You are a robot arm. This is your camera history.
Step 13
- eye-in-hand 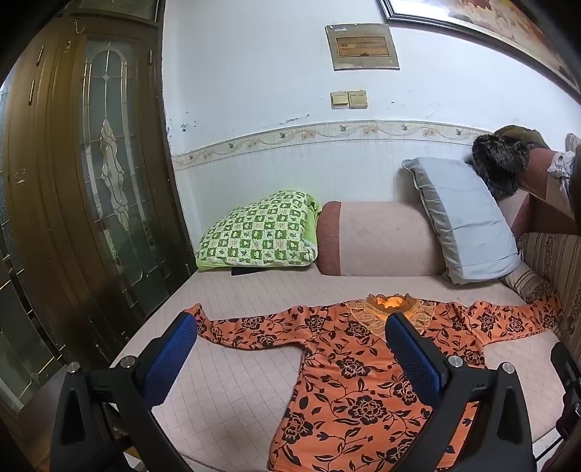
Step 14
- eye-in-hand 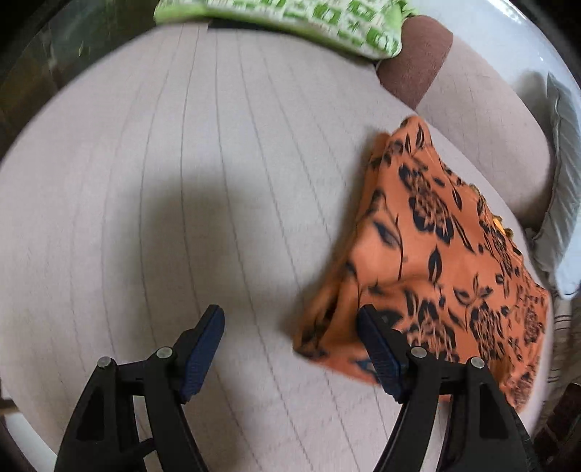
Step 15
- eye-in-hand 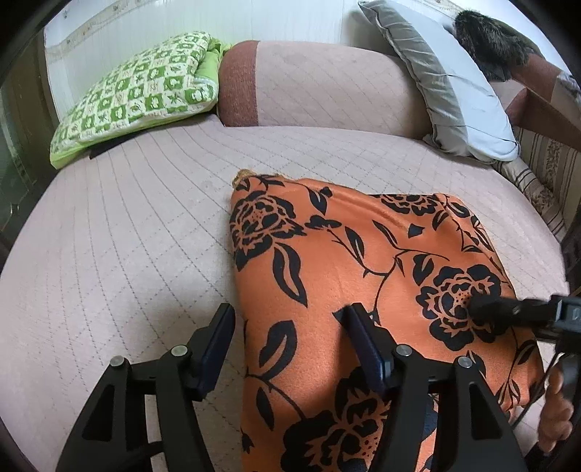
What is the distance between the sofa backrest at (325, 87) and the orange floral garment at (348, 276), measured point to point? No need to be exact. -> 46 cm
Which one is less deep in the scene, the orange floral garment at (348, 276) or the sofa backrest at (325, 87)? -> The orange floral garment
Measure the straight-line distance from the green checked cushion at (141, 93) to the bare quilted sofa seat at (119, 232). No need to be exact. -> 33 cm
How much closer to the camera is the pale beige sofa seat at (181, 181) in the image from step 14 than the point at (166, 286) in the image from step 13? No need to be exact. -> 98 cm
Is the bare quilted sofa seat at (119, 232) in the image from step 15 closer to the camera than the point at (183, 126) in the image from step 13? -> Yes
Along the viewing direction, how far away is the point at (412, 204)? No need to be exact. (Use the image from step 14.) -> 16 cm
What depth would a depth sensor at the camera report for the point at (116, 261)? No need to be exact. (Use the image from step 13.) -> 82 cm
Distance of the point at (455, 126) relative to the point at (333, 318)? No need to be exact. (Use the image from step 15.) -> 48 cm
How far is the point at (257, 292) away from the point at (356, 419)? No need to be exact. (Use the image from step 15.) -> 8 cm
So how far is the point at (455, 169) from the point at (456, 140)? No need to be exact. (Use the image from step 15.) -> 7 cm
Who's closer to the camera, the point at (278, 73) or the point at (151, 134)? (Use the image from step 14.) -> The point at (151, 134)
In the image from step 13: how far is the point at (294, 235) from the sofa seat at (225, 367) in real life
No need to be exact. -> 52 cm
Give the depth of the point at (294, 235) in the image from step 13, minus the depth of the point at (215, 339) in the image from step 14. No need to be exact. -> 73 cm
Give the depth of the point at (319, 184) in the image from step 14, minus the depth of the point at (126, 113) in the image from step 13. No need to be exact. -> -58 cm
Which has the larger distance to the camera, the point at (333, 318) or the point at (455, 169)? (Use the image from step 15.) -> The point at (455, 169)
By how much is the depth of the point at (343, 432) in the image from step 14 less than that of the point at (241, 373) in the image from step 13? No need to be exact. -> 34 cm
